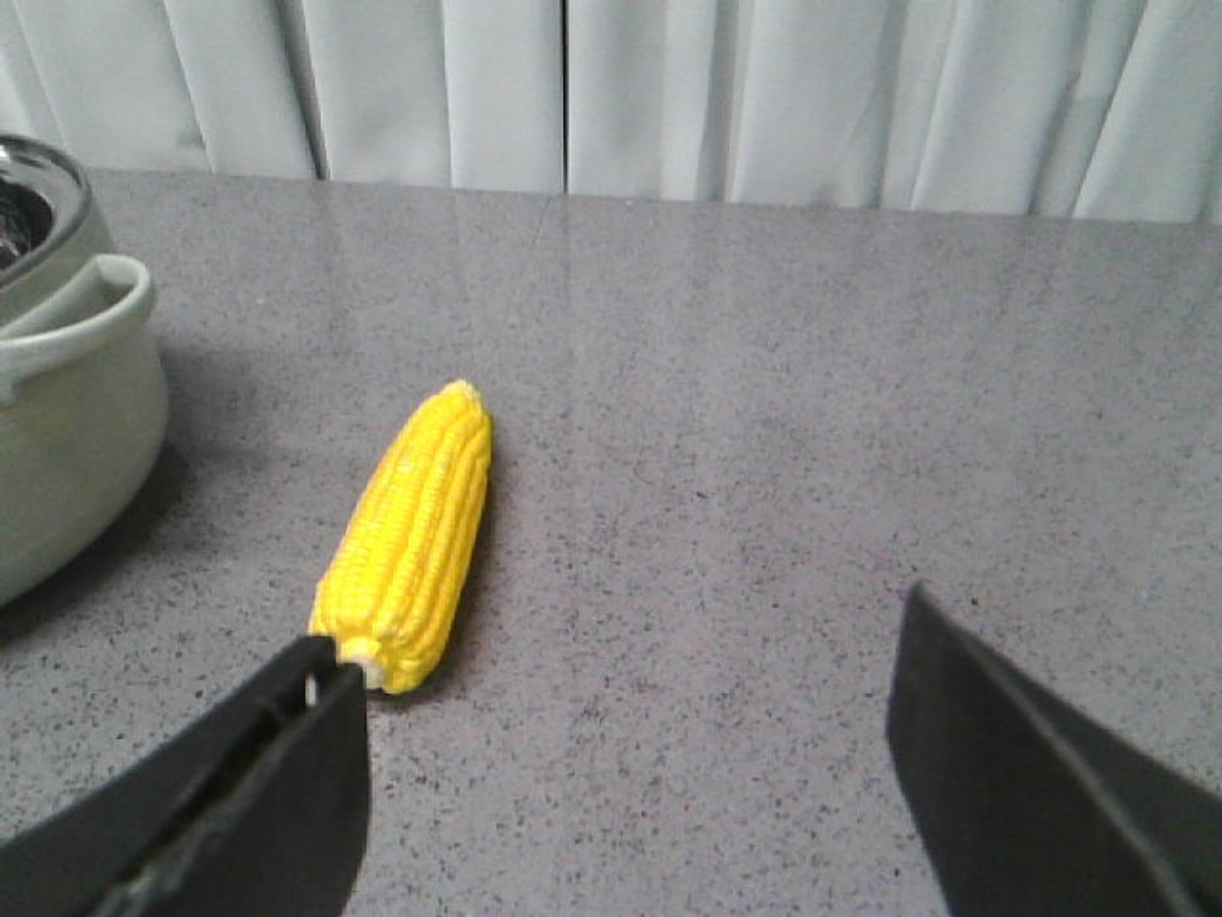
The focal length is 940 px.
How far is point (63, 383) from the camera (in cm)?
34.5
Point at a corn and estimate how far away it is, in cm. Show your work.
Position in the image: (392, 583)
Edge pixels: (354, 513), (470, 552)
Size in the image = √((470 − 354)² + (552 − 513)²) = 122 px
Actual size ≈ 4.7 cm
Depth = focal length × actual size / size in the image = 940 × 4.7 / 122 = 36.2 cm
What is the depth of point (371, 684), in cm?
33.0
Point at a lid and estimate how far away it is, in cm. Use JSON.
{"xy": [44, 186], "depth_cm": 40.8}
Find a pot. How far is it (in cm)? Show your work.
Position in the image: (83, 381)
Edge pixels: (84, 170), (84, 547)
Size in the image = 547 − 170 = 377 px
Actual size ≈ 15.5 cm
Depth = focal length × actual size / size in the image = 940 × 15.5 / 377 = 38.6 cm
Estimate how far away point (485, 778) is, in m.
0.32
